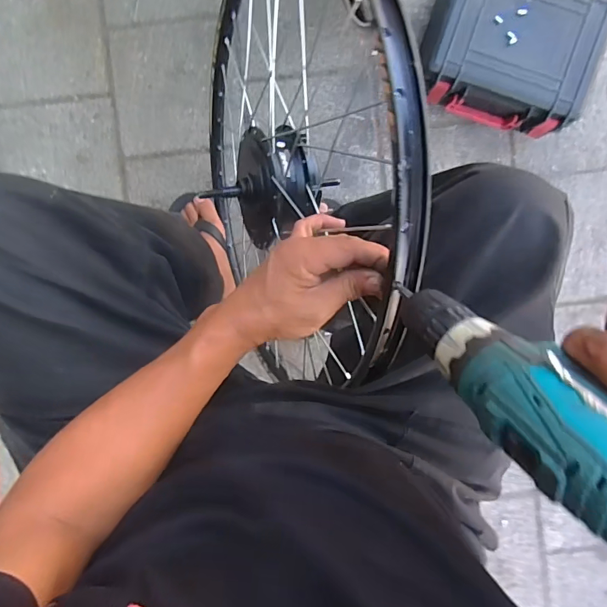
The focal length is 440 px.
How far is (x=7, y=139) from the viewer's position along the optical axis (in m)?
0.73

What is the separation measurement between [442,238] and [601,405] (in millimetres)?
218

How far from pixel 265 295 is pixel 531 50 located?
67.7 cm

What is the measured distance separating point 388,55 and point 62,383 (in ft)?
1.22

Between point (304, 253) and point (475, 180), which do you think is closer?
point (304, 253)

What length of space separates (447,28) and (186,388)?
711mm

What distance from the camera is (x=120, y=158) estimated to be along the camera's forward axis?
0.77 meters

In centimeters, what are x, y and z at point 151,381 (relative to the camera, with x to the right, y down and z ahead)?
(-12.5, 6.3, 34.5)

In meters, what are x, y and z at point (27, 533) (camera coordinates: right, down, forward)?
(-0.183, 0.151, 0.275)

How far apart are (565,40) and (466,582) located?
81.2 centimetres

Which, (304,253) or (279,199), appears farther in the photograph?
(279,199)

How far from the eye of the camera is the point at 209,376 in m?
0.36

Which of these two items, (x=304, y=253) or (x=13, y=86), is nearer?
(x=304, y=253)

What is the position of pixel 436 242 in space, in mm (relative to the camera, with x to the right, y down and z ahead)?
(118, -57, 416)

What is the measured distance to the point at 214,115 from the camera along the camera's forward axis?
0.71 meters

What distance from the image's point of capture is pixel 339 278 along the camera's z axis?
0.36 metres

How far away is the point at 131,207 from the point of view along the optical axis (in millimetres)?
585

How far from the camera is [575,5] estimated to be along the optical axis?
29.02 inches

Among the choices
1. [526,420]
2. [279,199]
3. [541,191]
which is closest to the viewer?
[526,420]

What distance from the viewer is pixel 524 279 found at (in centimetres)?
39.1

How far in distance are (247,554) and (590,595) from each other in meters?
1.09

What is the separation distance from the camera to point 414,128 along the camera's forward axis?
31.3 cm

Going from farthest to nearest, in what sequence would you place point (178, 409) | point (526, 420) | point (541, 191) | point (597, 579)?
point (597, 579)
point (541, 191)
point (178, 409)
point (526, 420)
